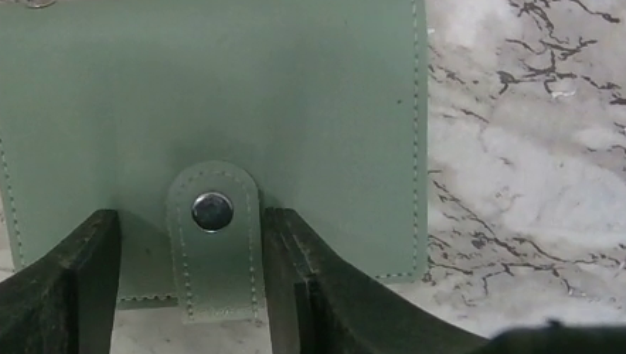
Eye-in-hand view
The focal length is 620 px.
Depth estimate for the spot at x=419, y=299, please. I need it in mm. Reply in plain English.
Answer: That's 177mm.
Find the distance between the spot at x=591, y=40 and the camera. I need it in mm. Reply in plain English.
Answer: That's 166mm.
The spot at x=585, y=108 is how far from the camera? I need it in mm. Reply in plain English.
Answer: I'd say 171mm.
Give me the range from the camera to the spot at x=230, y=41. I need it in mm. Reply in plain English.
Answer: Roughly 139mm.
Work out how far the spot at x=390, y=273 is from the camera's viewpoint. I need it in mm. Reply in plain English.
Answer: 167mm, roughly.
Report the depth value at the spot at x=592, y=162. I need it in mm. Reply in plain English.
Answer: I'd estimate 175mm.
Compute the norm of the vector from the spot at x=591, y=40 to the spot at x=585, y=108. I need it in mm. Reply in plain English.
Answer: My estimate is 18mm.
